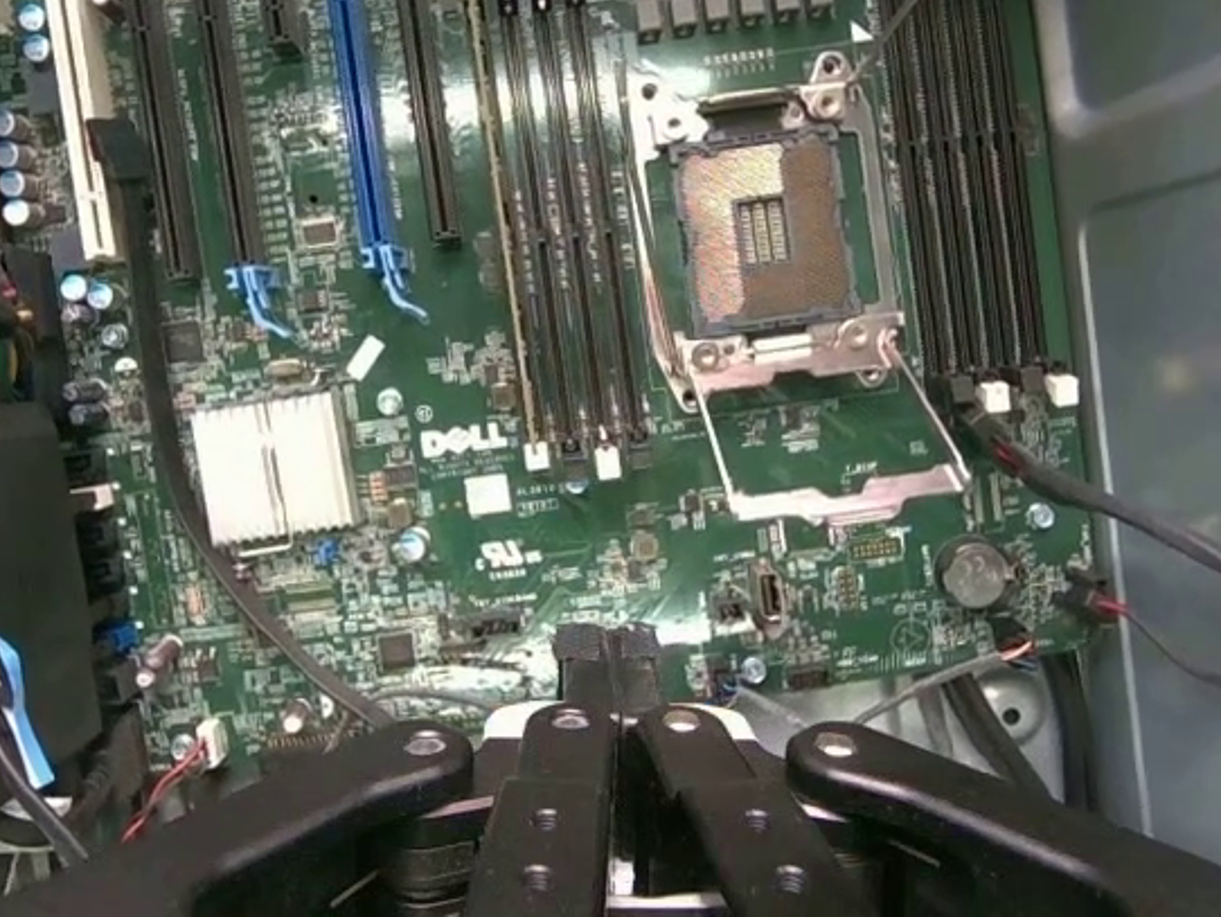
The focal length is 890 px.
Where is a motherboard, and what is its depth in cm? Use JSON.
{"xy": [589, 287], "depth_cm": 27.0}
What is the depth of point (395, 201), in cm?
27.2
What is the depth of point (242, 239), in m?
0.267
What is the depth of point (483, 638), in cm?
27.7
